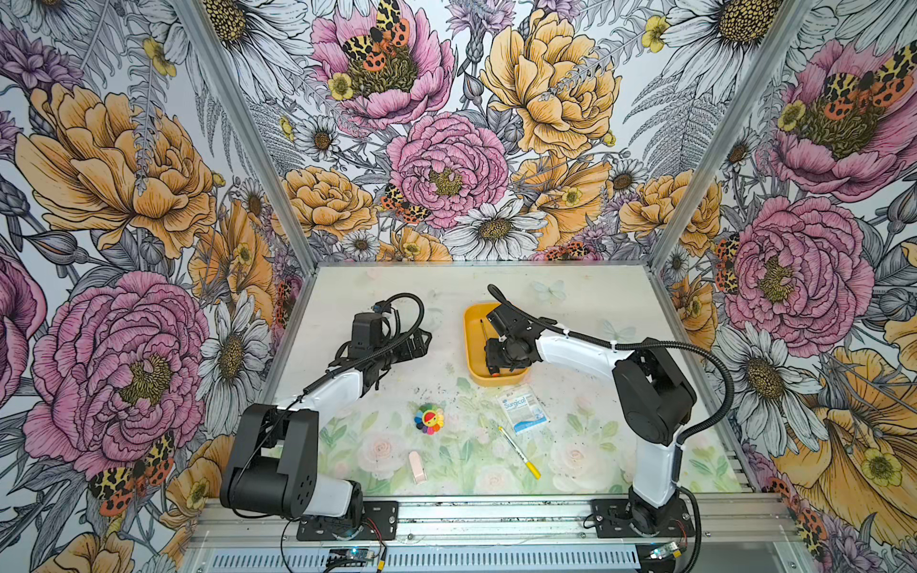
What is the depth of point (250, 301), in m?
0.940
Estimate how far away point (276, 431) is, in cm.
49.0
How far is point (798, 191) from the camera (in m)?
0.743
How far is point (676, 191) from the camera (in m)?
1.070
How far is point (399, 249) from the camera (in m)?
1.242
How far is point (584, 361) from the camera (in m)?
0.599
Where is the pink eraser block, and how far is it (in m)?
(414, 460), 0.805 m
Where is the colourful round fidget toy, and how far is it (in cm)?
(429, 419), 88.0 cm
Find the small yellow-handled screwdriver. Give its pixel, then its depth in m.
(533, 471), 0.815 m
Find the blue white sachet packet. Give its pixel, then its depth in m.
(524, 413), 0.905 m
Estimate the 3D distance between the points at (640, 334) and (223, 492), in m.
1.022
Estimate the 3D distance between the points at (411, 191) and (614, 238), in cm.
68.4
